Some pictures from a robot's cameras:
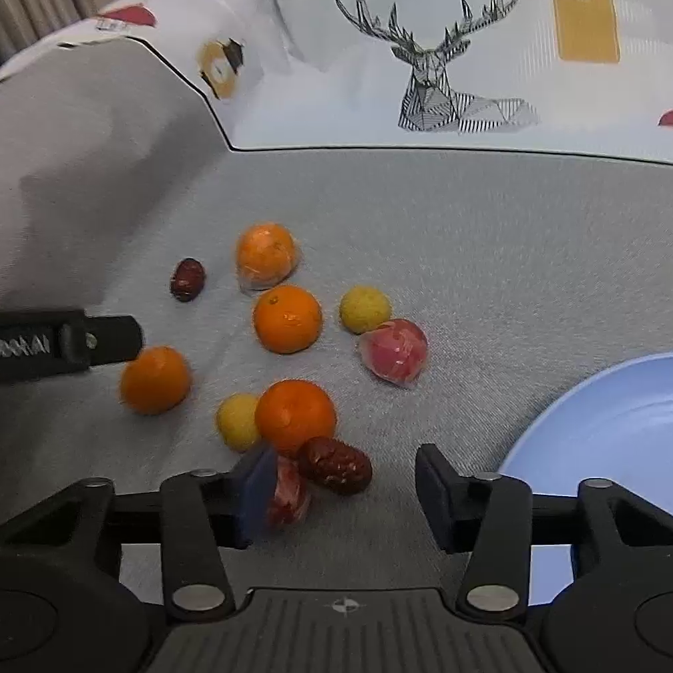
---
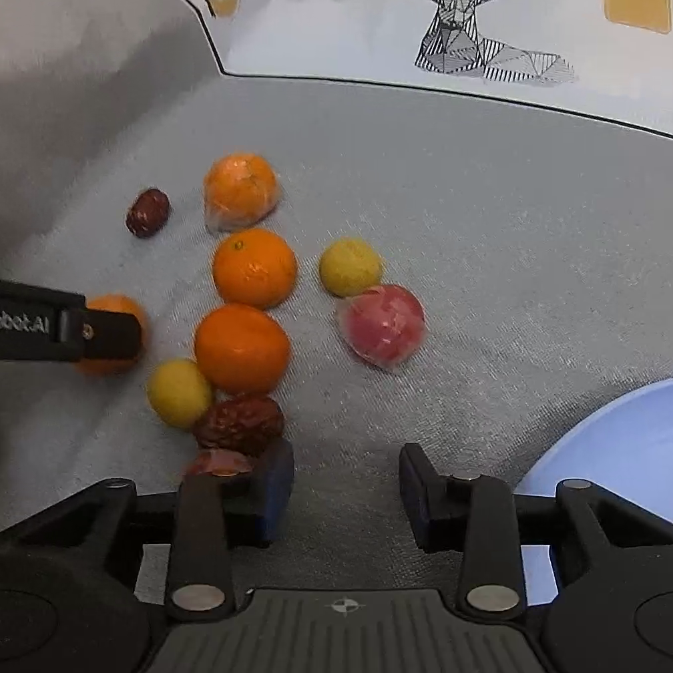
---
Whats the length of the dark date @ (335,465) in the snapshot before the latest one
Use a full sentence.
The estimate for the length of the dark date @ (335,465) in the snapshot before the latest one is 3.4 cm.
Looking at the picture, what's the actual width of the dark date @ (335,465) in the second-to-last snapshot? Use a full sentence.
The real width of the dark date @ (335,465) in the second-to-last snapshot is roughly 2.2 cm.
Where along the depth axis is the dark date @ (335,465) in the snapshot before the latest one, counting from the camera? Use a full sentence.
The camera is separated from the dark date @ (335,465) in the snapshot before the latest one by 20.6 cm.
